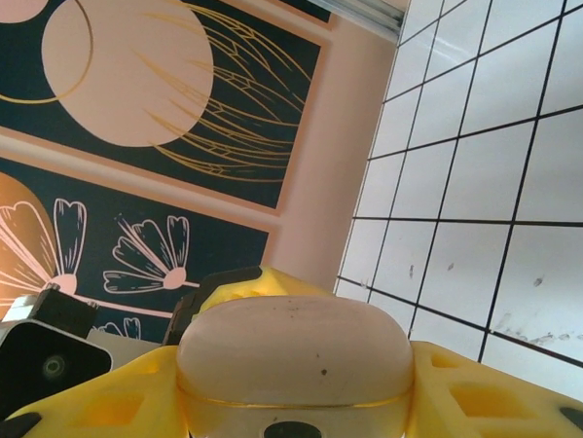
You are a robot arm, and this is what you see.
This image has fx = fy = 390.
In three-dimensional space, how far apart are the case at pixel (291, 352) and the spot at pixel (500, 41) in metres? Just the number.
0.480
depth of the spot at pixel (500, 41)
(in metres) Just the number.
0.431
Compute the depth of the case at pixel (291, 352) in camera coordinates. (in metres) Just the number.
0.075
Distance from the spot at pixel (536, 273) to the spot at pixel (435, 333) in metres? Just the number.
0.124
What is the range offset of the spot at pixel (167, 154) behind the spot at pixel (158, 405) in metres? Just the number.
0.554
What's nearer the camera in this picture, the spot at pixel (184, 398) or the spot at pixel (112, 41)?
spot at pixel (184, 398)
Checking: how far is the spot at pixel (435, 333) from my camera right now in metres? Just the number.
0.400
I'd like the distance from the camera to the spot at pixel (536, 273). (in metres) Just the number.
0.315
